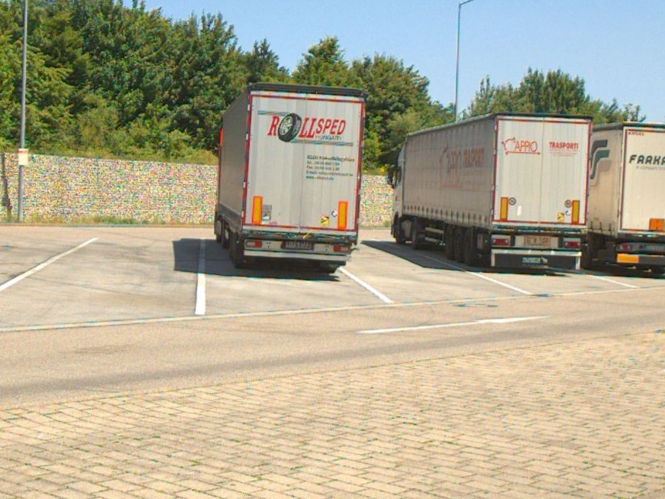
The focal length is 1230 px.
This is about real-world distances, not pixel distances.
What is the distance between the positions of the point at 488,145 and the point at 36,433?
26.5 metres

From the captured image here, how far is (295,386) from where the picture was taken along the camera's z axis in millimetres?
9871

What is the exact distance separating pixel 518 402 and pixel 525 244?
23567 mm

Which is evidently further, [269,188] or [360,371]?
[269,188]

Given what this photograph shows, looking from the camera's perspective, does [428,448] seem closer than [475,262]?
Yes

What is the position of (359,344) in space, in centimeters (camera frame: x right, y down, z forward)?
(30, 105, 1448)

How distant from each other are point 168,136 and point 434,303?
122 feet

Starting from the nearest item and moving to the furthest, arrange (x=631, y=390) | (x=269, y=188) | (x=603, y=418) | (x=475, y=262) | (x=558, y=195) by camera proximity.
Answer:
(x=603, y=418) → (x=631, y=390) → (x=269, y=188) → (x=558, y=195) → (x=475, y=262)

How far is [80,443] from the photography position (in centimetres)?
734

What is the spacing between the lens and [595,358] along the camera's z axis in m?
12.8

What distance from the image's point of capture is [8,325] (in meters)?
16.1

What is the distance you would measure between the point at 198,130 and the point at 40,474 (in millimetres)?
52876

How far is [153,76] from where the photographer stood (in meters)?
57.1

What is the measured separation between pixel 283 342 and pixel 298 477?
7883 mm

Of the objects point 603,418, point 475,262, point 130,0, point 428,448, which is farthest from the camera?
point 130,0

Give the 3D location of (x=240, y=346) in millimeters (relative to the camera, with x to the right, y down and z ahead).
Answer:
(-1052, 1054, 14093)

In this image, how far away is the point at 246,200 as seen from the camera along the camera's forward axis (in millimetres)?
26187

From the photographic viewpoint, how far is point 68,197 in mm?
49635

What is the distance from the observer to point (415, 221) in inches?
1711

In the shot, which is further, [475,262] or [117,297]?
[475,262]

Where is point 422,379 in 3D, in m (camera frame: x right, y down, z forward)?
(0.76, 1.05, 10.63)

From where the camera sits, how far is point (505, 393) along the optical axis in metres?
10.0

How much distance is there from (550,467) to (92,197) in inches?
1765
